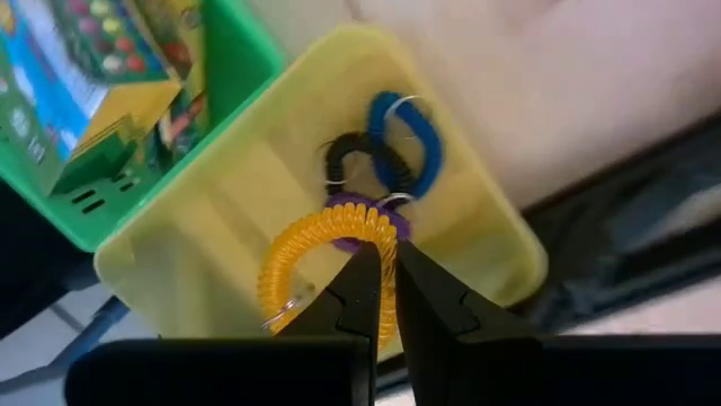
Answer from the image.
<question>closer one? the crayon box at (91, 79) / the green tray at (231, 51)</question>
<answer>The crayon box.</answer>
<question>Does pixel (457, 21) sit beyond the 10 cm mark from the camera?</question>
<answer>Yes.</answer>
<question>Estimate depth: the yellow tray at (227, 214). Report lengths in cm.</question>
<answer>24.4 cm.</answer>
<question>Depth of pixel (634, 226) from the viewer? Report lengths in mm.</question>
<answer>163 mm.</answer>
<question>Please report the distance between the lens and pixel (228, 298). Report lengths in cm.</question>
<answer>25.3 cm.</answer>
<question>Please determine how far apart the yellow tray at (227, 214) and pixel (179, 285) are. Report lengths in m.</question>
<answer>0.052 m.</answer>
